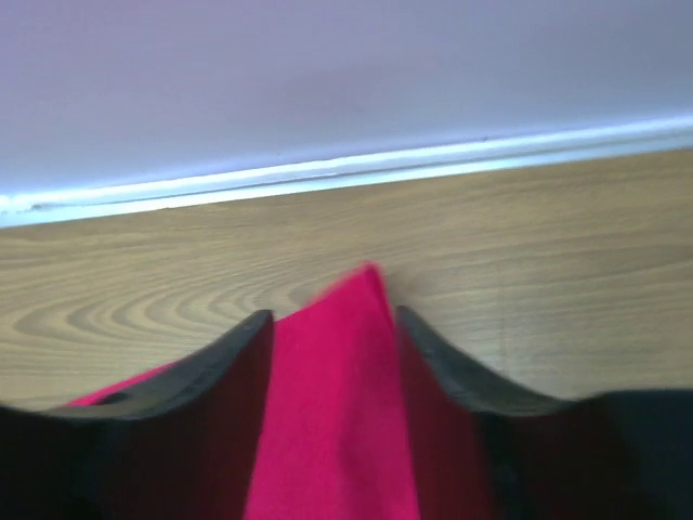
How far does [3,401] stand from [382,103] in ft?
0.90

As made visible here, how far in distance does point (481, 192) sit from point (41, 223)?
0.27 m

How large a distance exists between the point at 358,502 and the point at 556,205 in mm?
181

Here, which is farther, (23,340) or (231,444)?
(23,340)

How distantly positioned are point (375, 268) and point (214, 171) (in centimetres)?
11.4

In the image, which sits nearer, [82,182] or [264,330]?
[264,330]

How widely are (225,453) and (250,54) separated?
14.9 centimetres

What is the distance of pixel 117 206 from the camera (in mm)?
265

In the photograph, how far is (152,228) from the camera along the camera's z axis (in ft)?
0.85

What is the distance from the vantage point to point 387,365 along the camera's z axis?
0.22m

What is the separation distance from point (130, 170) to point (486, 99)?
0.21 meters

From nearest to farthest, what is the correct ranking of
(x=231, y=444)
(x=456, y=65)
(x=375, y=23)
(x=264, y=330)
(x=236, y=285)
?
1. (x=231, y=444)
2. (x=264, y=330)
3. (x=375, y=23)
4. (x=456, y=65)
5. (x=236, y=285)

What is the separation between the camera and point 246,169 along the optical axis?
25.7 centimetres

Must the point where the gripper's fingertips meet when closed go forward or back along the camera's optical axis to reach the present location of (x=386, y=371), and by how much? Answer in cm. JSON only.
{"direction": "forward", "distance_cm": 6.8}

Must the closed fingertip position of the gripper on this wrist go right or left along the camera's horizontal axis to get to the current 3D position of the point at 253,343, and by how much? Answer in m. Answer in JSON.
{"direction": "left", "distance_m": 0.020}

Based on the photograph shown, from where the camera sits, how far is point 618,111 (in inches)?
8.98

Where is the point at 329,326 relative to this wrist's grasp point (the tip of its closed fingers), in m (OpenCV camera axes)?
(-0.005, 0.014, 0.079)

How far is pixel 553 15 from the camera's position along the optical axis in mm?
164

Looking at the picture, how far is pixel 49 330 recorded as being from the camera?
254 millimetres

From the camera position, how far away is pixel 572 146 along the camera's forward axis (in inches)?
9.09

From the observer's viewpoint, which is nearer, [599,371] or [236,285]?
[599,371]

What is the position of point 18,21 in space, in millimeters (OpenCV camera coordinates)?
(-114, -83, 146)

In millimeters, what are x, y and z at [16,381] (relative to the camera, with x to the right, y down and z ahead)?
(-196, 70, 250)

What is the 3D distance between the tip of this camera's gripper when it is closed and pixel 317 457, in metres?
0.10

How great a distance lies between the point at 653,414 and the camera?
0.106ft

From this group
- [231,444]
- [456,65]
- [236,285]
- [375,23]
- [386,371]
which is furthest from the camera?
[236,285]

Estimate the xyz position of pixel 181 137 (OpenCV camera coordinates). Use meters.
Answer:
(-0.089, -0.067, 0.227)
